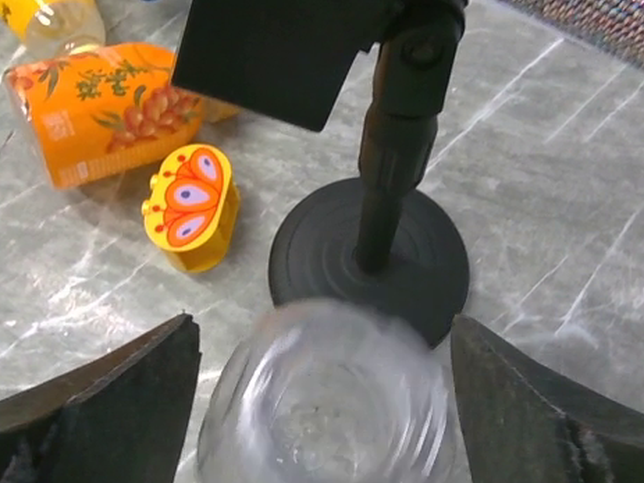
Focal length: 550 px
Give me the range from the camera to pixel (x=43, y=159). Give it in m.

0.270 metres

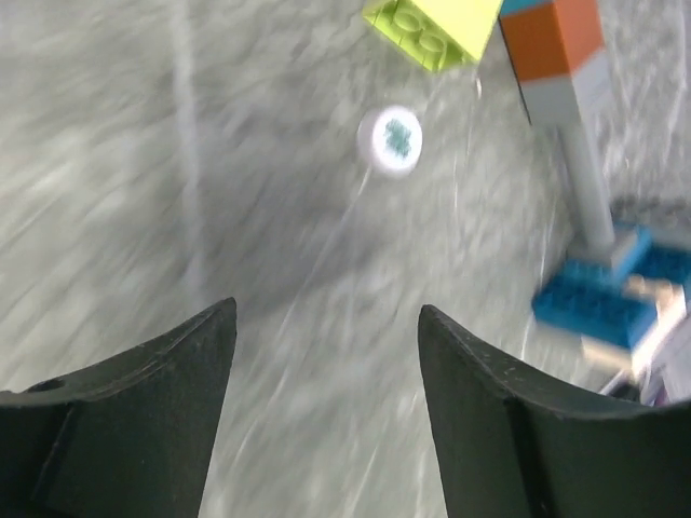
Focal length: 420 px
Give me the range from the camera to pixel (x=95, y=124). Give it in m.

0.146 metres

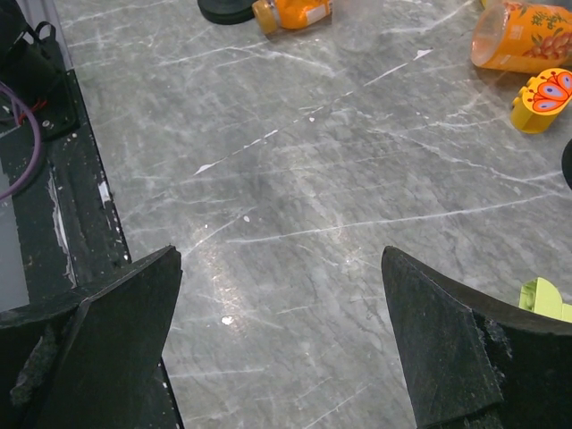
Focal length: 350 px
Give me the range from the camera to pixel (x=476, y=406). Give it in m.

0.072 metres

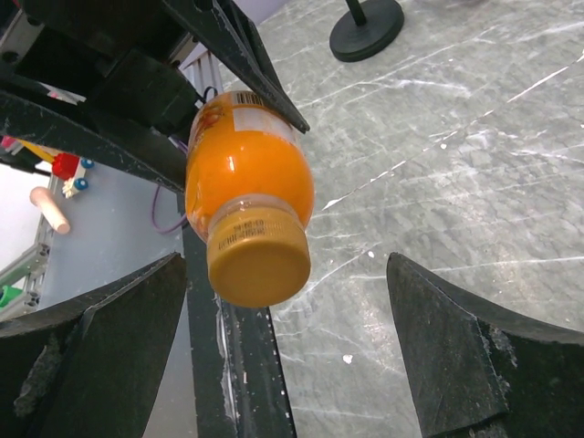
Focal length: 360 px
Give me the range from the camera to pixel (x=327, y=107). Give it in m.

0.515 metres

